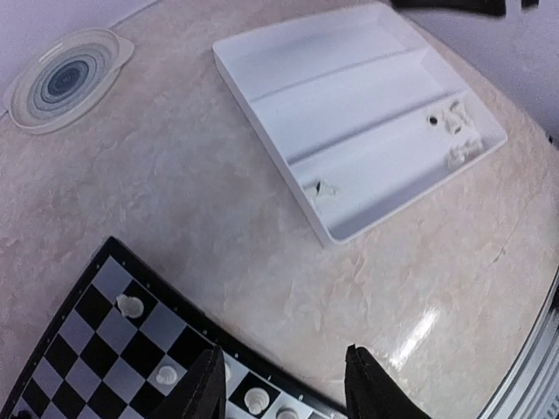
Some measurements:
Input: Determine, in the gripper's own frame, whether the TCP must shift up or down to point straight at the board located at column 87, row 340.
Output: down
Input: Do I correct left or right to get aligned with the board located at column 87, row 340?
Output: left
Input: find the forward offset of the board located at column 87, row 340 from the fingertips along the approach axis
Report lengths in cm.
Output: approximately 8.7 cm
